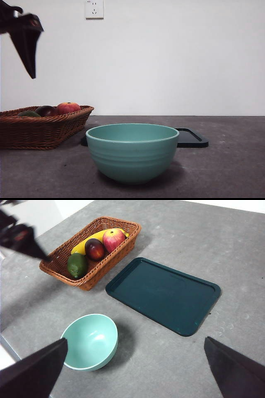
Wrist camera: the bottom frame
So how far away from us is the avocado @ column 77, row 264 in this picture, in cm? 50.9cm
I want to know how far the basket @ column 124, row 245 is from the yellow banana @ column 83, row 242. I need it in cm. 14.9cm
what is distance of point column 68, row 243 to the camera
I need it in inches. 23.5in
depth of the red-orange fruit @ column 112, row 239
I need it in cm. 54.6cm
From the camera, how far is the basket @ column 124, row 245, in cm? 53.2cm
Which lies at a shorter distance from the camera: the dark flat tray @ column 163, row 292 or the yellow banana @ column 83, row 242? the dark flat tray
